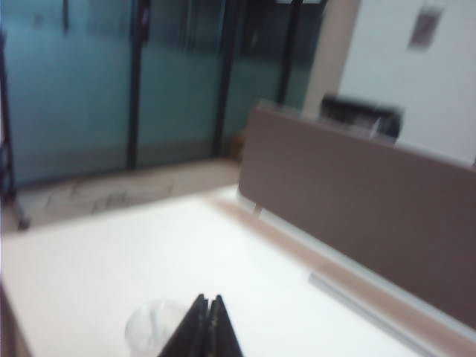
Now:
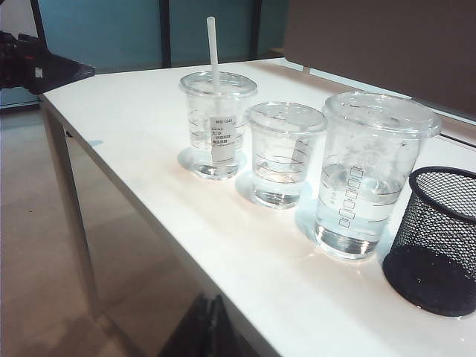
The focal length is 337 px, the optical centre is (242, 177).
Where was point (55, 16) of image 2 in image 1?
[24, 109]
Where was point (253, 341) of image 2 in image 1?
out of view
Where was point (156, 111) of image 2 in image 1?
[110, 291]
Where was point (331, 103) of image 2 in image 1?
out of view
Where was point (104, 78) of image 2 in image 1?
[63, 234]
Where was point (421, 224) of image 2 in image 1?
out of view
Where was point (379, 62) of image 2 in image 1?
[320, 225]
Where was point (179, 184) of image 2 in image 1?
out of view
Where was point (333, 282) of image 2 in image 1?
out of view
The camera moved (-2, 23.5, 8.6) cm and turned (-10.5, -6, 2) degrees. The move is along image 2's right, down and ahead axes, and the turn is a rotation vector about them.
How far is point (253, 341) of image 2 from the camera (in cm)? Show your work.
In image 1: out of view, so can't triangulate
Depth ≈ 26.8 cm
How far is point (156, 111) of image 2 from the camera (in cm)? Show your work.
In image 1: (110, 291)
Lens distortion: small
With the camera's turn undone = (110, 291) rotated by (10.5, 6, -2) degrees = (157, 226)
Shift in y = 226 - 111 = 115 px
Pixels from centre = 226 - 177 = 49 px
Depth = (focal length · move down - pixels from centre · move ahead) / shift = (337 · 23.5 - 49 · 8.6) / 115 = (7919.5 - 421.4) / 115 = 7498.1 / 115 = 65.2 cm
